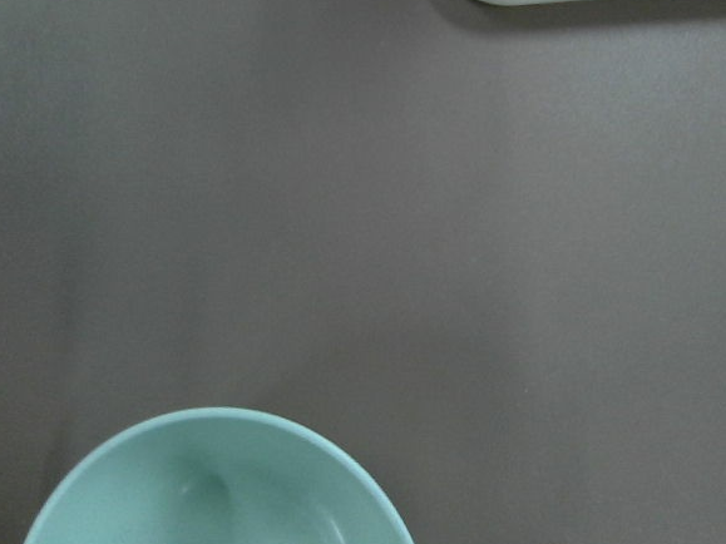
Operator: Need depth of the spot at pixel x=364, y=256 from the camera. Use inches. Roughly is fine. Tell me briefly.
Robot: Close to 9 inches.
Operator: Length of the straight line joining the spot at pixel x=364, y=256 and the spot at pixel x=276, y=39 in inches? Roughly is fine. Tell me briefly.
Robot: 4 inches or so.
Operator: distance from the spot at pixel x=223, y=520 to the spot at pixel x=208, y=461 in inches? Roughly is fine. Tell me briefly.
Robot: Roughly 1 inch in a straight line.
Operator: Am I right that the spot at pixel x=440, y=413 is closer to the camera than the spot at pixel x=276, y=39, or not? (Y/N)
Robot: Y
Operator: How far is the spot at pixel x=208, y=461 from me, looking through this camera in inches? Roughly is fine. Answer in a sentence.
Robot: The camera is 8 inches from the spot at pixel x=208, y=461.
